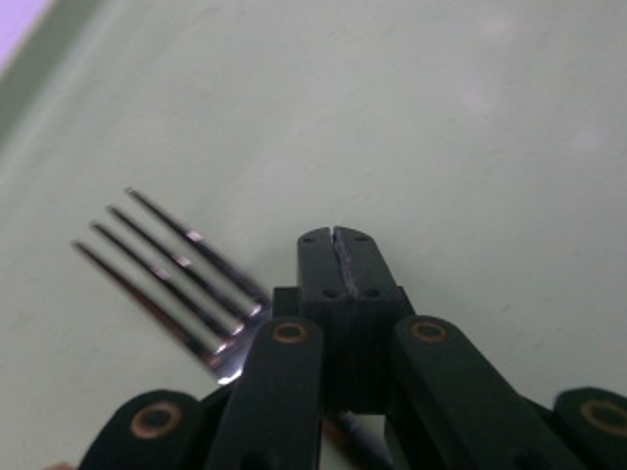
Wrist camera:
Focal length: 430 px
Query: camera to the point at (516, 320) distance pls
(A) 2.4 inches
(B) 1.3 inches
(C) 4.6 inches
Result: (C)
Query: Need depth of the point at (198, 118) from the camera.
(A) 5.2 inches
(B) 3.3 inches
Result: (A)
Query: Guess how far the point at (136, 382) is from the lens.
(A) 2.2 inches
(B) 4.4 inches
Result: (B)
